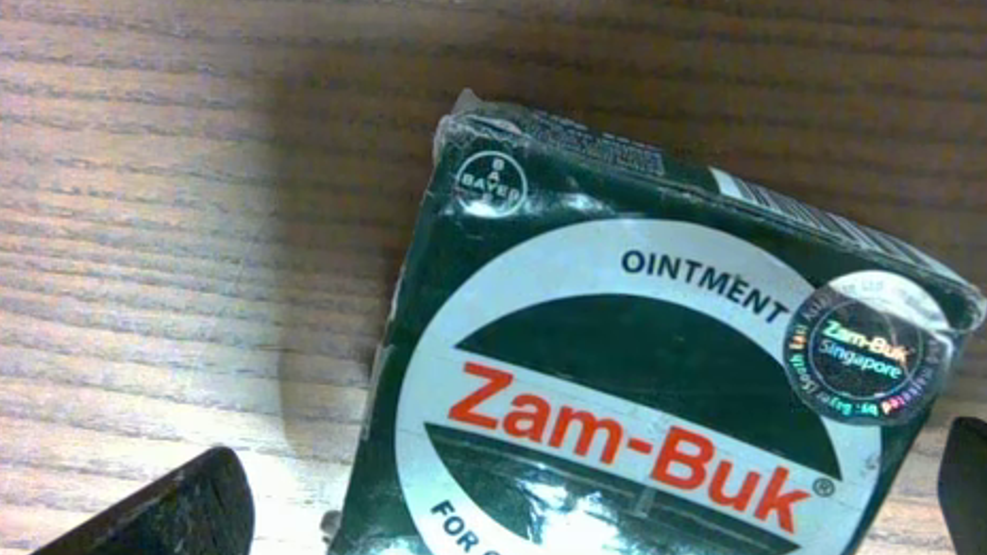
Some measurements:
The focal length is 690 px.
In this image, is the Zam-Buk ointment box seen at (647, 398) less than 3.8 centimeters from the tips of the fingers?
yes
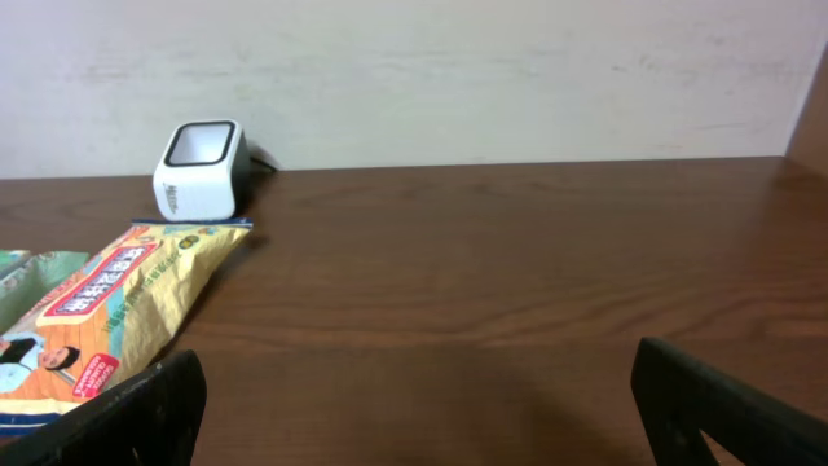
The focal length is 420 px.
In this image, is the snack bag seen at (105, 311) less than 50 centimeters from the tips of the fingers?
yes
